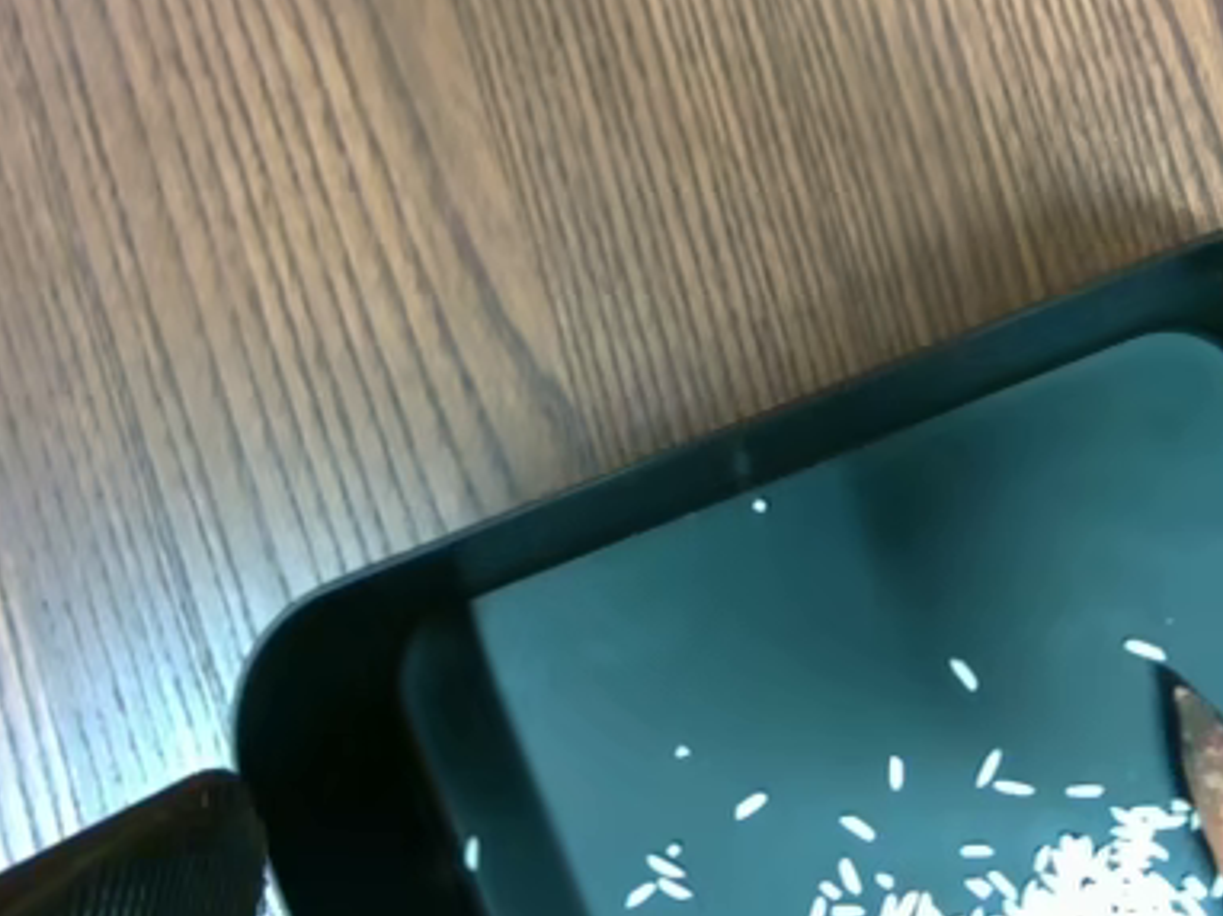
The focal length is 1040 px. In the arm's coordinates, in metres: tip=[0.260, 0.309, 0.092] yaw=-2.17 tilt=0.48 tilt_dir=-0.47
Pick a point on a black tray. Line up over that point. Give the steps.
Black tray: pixel (369, 654)
Going straight down, the gripper lands at: (791, 659)
Offset right in the picture ≈ -0.076 m
Offset up in the picture ≈ 0.000 m
Picture right, in the arm's axes = (cos(yaw), sin(yaw)) = (cos(-2.17), sin(-2.17)) = (-0.564, -0.826)
Picture up, in the arm's axes = (-sin(yaw), cos(yaw)) = (0.826, -0.564)
Move = offset right × picture right + offset up × picture up = -0.076 × (-0.564, -0.826) + 0.000 × (0.826, -0.564) = (0.043, 0.063) m
Target = tip + move = (0.260, 0.309) + (0.043, 0.063) = (0.303, 0.372) m
Length of the move = √(0.043² + 0.063²) = 0.076 m
Lined up already (within 0.02 m)? 0.076 ≥ 0.02, so no
